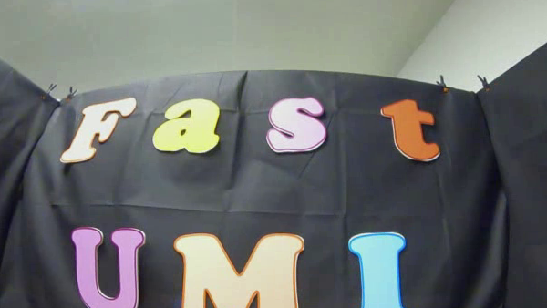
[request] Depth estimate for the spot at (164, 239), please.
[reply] 0.76 metres
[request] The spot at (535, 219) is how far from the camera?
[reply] 0.60 metres
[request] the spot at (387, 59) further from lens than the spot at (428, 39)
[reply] yes
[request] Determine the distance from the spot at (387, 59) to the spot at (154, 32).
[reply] 2.11 metres
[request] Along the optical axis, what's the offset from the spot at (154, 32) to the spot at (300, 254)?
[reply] -1.60 metres
